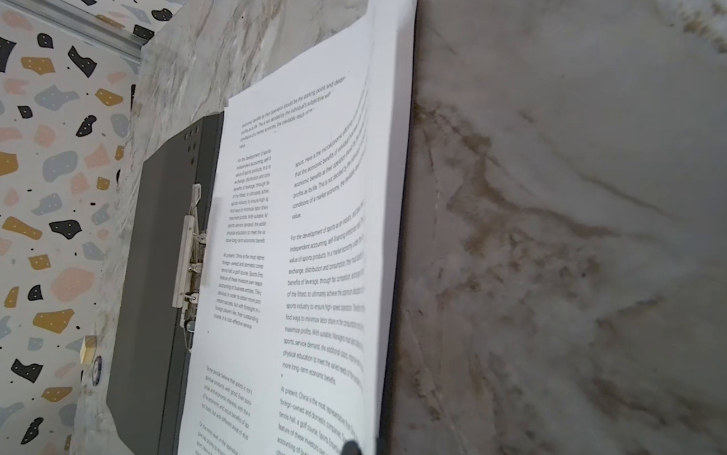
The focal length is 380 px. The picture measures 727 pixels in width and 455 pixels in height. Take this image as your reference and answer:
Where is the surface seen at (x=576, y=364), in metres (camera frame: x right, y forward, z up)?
(0.065, 0.113, -0.040)

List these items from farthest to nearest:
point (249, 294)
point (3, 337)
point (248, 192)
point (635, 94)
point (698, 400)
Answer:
point (3, 337) → point (248, 192) → point (249, 294) → point (635, 94) → point (698, 400)

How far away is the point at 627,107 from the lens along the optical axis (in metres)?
0.117

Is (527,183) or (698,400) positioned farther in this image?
(527,183)

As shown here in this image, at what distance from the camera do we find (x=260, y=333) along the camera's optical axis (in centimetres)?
23.9

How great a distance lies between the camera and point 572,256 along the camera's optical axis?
0.394ft

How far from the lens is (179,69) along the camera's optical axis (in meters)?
0.481

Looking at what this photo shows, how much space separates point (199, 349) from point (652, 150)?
30.6 cm

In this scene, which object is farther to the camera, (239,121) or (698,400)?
(239,121)

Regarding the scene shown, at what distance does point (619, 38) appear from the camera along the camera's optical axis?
12.2 centimetres

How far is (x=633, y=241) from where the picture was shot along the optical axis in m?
0.109

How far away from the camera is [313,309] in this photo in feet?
0.672

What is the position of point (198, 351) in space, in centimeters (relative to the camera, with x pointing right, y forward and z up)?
(-13.3, 29.8, -9.3)

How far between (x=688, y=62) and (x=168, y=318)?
0.388 meters

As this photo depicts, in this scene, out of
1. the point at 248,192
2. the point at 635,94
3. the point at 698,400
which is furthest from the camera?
the point at 248,192

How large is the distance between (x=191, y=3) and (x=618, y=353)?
0.566 metres

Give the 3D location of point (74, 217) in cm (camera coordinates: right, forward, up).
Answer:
(-51.1, 66.2, 1.6)

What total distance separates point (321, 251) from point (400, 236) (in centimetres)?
5.4

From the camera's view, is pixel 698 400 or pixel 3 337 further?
pixel 3 337

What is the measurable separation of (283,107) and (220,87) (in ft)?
0.451

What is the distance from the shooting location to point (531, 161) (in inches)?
5.32

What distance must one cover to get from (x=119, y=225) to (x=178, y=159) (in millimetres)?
266

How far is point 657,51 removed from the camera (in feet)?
0.374
